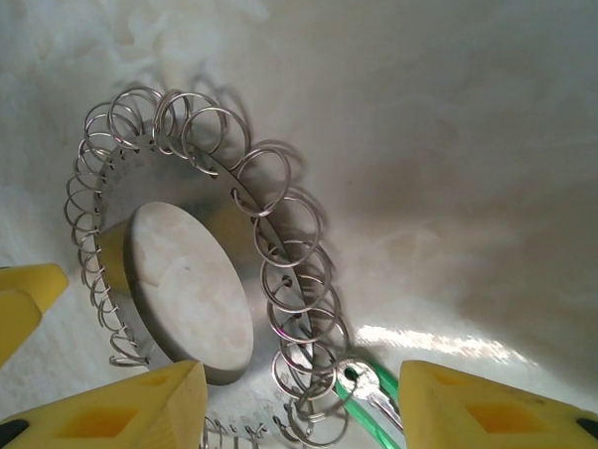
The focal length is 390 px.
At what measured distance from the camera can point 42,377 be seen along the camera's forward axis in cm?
36.9

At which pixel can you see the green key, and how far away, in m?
(374, 396), 0.128 m

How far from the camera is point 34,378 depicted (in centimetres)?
38.8

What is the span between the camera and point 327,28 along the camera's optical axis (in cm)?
10.6

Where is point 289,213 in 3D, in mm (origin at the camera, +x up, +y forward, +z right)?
(4, 131, -3)

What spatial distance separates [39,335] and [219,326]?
0.851 feet

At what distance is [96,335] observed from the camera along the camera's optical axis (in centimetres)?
25.9

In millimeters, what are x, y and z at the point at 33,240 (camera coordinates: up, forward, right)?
(-12, 284, -195)

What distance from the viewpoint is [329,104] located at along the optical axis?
0.367 ft

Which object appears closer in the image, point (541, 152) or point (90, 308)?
point (541, 152)

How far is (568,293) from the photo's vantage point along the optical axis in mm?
88

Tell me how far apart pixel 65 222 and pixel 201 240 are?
130 mm

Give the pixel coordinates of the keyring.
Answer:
(216, 174)

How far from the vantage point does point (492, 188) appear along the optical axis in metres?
0.092

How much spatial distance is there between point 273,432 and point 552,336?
12.1 cm

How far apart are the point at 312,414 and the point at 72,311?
20.8cm

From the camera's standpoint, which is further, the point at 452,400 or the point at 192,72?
the point at 192,72

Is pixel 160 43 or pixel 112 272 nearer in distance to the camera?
pixel 160 43

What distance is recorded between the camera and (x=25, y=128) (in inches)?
9.45
